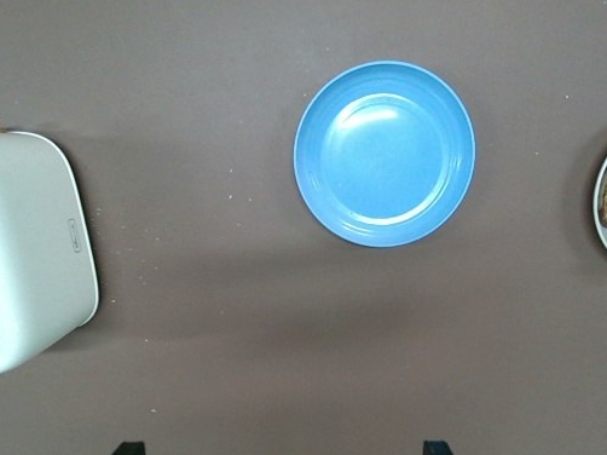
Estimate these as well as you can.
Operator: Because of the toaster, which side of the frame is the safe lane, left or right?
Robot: right
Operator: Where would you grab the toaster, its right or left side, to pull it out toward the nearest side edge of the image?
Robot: left
